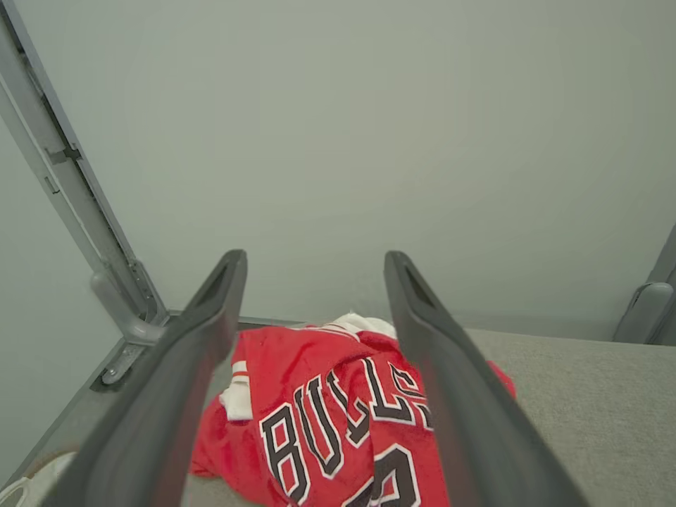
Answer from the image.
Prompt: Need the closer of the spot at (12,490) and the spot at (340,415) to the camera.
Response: Pretty sure it's the spot at (340,415).

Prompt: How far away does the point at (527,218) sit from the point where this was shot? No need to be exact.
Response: I'd say 21 inches.

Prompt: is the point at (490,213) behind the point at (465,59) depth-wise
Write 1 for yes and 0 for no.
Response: 1

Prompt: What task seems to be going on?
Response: The gripper seems to be about to pick up or handle a red Bulls jersey.

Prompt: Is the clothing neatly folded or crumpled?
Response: Crumpled

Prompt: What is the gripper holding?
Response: Nothing

